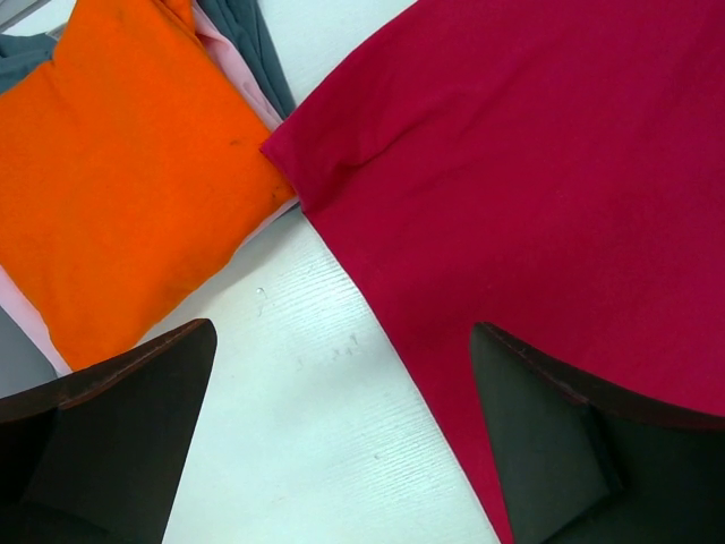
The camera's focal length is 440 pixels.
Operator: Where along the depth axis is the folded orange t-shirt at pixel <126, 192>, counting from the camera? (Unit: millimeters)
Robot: around 286 mm
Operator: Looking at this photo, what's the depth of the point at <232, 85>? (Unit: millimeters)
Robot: around 281 mm
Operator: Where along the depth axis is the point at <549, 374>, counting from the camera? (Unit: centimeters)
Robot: around 9.5 cm
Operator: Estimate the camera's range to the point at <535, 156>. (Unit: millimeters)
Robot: around 303 mm
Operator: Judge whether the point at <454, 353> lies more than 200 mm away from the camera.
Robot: yes
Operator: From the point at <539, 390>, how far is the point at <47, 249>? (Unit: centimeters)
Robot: around 33.7 cm
